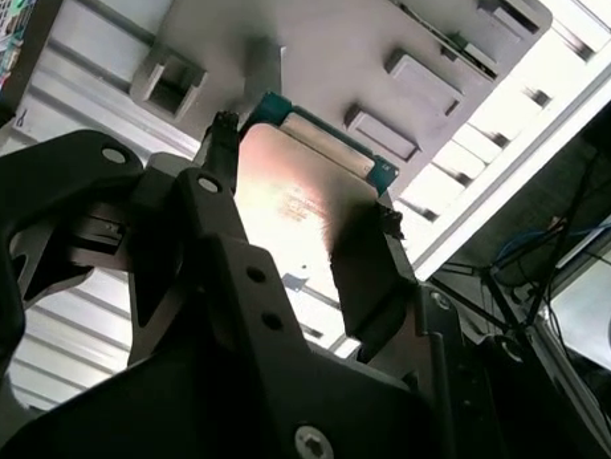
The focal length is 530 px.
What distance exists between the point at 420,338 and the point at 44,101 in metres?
0.364

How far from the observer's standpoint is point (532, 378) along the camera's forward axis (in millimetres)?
109

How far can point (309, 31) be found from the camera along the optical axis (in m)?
0.355

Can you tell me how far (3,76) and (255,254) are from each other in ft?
1.077

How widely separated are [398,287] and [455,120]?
29.7 centimetres

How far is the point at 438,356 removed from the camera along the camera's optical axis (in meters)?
0.096

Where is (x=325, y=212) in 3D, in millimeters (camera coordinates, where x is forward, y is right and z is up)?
(151, 5, 5)

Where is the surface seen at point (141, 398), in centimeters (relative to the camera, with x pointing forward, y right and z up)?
(6.6, -2.1, -2.2)

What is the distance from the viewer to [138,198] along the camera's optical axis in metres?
0.101

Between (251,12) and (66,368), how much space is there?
39.8cm

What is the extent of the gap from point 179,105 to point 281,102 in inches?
8.78

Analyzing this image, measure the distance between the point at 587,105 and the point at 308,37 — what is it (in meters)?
0.214

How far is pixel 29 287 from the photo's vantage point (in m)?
0.094

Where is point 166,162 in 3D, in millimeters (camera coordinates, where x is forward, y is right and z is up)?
(117, -32, 15)

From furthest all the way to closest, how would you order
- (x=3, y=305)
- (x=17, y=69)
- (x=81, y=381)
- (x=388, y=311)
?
(x=81, y=381)
(x=17, y=69)
(x=388, y=311)
(x=3, y=305)

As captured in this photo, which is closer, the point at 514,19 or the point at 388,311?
the point at 388,311

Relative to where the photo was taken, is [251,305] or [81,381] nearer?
[251,305]

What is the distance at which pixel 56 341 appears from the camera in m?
0.502

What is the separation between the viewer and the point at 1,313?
6.2 cm

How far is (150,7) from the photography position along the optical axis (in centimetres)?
34.5

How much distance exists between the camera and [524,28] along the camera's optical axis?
1.120 ft

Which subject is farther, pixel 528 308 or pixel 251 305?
pixel 528 308

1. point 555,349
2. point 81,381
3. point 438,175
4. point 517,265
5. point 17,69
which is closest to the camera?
point 17,69
